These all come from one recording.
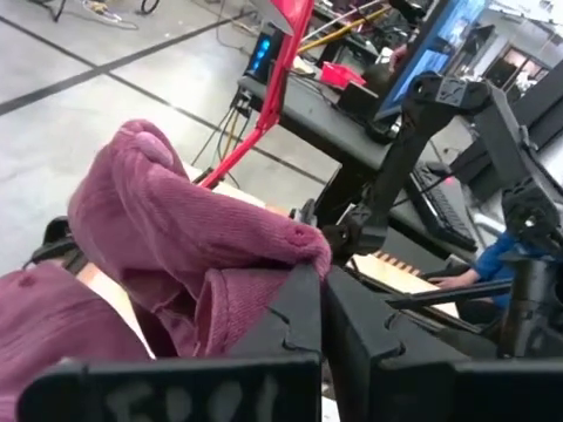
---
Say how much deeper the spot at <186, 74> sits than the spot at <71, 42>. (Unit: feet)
1.4 feet
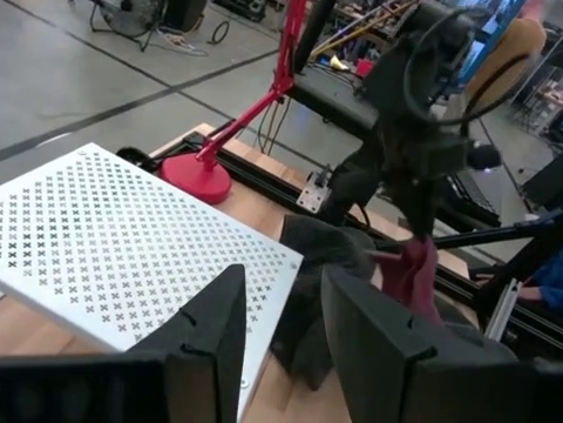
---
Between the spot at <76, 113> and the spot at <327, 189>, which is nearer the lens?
the spot at <327, 189>
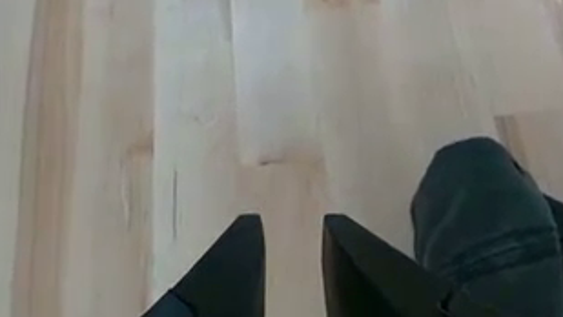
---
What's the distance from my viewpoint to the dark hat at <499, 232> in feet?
0.8 feet
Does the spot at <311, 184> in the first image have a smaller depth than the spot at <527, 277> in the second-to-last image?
no
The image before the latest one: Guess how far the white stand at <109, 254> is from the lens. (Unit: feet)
1.0 feet
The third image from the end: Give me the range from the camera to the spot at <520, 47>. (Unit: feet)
12.4 feet
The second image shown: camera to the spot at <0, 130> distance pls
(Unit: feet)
5.6 feet
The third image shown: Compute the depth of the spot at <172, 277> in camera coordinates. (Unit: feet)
0.9 feet
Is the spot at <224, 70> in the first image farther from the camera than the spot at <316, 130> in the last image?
yes
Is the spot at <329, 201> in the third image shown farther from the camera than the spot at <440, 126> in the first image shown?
no
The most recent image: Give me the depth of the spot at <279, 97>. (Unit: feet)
1.1 feet
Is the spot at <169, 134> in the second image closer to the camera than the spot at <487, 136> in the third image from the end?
no
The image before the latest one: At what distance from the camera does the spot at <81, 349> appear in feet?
1.3 feet
